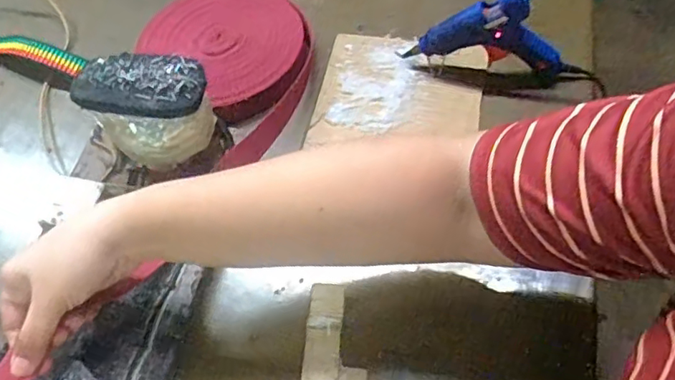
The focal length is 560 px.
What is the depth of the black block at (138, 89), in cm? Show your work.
Edges: (72, 81), (206, 89)
Actual span ≈ 10.3 cm
Span in the image = √((206 − 72)² + (89 − 81)²) = 134 px
Depth = focal length × actual span ÷ span in the image = 560 × 10.3 ÷ 134 = 43.0 cm
